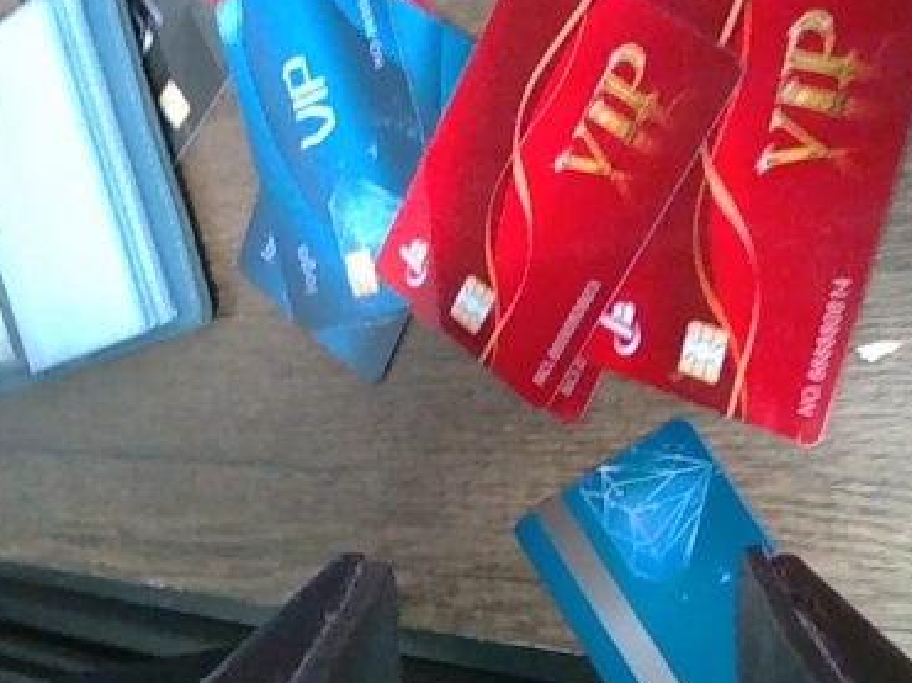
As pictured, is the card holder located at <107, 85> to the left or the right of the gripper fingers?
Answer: left
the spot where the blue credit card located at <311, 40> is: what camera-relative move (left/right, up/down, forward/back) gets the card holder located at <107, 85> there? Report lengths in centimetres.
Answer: right: 6.4 centimetres, up: 0.4 centimetres, back: 3.3 centimetres
